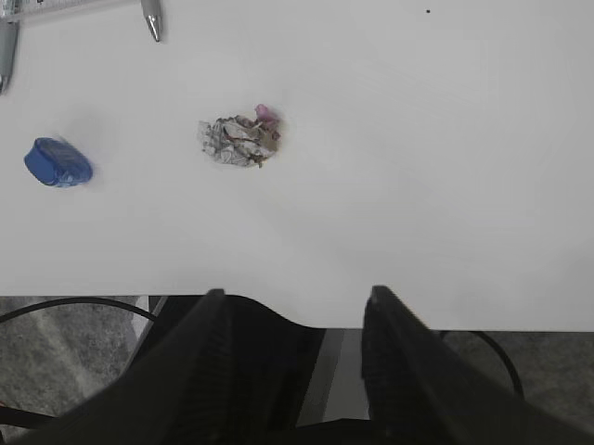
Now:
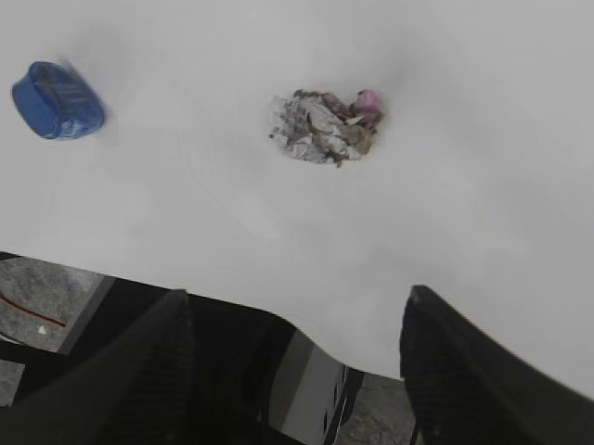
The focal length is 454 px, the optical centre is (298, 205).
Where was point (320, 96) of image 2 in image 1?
[234, 119]
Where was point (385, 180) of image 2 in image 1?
[294, 168]
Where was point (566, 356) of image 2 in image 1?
[463, 273]
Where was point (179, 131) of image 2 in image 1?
[145, 168]
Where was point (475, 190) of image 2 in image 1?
[357, 160]
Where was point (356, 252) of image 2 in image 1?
[288, 228]
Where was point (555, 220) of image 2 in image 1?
[417, 167]
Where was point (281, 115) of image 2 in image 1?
[207, 133]
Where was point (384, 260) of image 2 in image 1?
[309, 229]
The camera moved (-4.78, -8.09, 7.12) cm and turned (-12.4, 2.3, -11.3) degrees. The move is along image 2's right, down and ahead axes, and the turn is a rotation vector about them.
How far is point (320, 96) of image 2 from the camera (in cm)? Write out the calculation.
Match in image 1: (234, 119)
Lens distortion: small
Without the rotation = (234, 119) rotated by (12.4, -2.3, 11.3) degrees = (240, -3)
Disparity in y = -3 − 96 = -99 px
Pixels from centre = -3 − 205 = -208 px
Depth = (focal length × move down − pixels from centre × move ahead) ÷ disparity = (454 × (-8.09) − (-208) × 7.12) ÷ (-99) = (-3672.86 − (-1480.96)) ÷ (-99) = -2191.9 ÷ (-99) = 22.1 cm
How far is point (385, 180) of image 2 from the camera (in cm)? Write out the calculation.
Match in image 1: (294, 168)
Lens distortion: small
Without the rotation = (294, 168) rotated by (12.4, -2.3, 11.3) degrees = (293, 64)
Disparity in y = 64 − 180 = -116 px
Pixels from centre = 64 − 205 = -141 px
Depth = (focal length × move down − pixels from centre × move ahead) ÷ disparity = (454 × (-8.09) − (-141) × 7.12) ÷ (-116) = (-3672.86 − (-1003.92)) ÷ (-116) = -2668.94 ÷ (-116) = 23.0 cm
